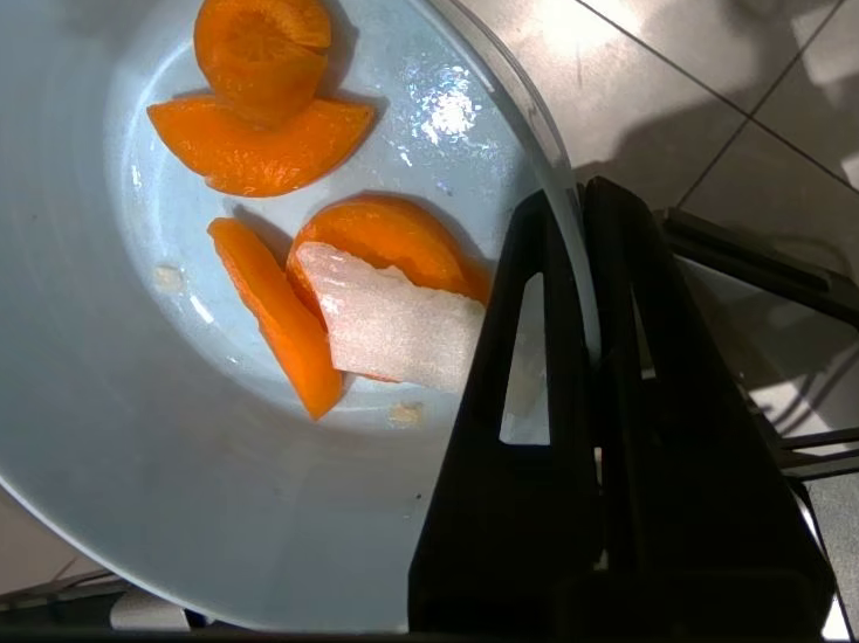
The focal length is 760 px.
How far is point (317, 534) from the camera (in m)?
0.135
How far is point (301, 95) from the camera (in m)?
0.121
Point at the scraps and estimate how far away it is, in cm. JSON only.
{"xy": [281, 165], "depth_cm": 12.7}
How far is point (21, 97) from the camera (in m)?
0.119
